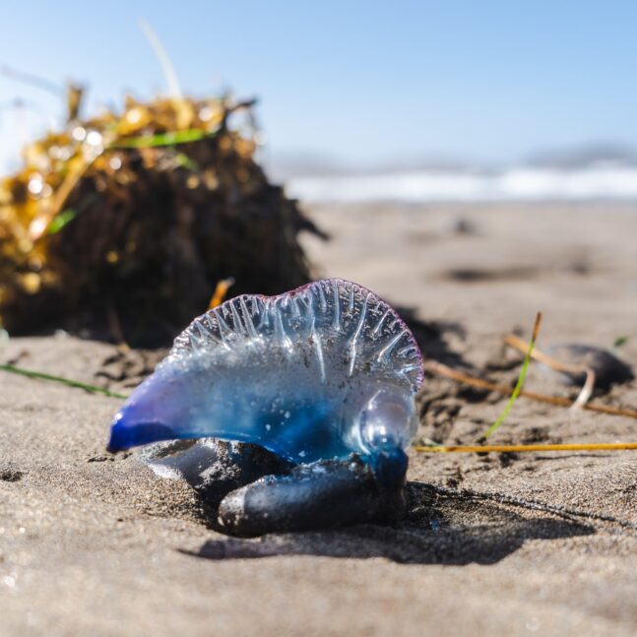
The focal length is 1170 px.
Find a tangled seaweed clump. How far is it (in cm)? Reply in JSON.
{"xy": [122, 225], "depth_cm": 70.1}
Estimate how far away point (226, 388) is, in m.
0.449
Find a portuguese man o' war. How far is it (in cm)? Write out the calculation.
Pixel: (284, 410)
Endpoints: (111, 436), (420, 385)
Size in pixels = sqrt((420 - 111)**2 + (436 - 385)**2) = 313 px
Actual size ~ 12.1 cm
Depth = focal length * actual size / size in pixels = 1170 * 12.1 / 313 = 45.2 cm
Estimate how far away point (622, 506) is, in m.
0.453
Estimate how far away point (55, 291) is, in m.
0.711
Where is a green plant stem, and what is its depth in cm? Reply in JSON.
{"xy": [19, 371], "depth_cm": 58.8}
